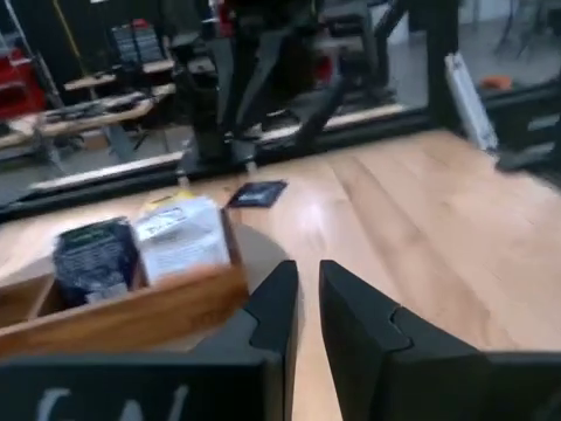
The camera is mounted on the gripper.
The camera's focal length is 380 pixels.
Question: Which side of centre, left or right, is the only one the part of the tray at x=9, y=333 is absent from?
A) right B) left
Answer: A)

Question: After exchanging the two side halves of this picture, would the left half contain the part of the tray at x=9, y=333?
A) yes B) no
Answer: B)

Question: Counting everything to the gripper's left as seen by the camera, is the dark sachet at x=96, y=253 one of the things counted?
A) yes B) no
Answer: A)

